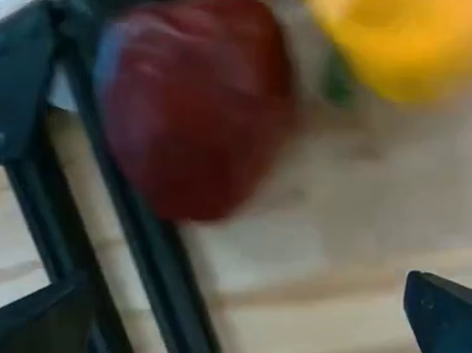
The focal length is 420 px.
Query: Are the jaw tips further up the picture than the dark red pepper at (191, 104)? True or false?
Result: False.
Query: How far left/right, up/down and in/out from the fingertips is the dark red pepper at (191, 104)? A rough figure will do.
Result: Approximately 2 centimeters to the left, 4 centimeters up and 5 centimeters forward.
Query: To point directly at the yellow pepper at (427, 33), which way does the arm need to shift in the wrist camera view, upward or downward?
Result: The gripper should go up.
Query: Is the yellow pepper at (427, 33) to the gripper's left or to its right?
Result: I'm going with right.
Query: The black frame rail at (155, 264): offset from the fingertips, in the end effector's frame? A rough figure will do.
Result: Using the gripper's own axes, the move from the fingertips to the black frame rail at (155, 264) is 4 centimeters to the left, 4 centimeters down and 9 centimeters forward.
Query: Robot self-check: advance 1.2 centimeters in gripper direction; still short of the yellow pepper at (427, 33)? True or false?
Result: True.
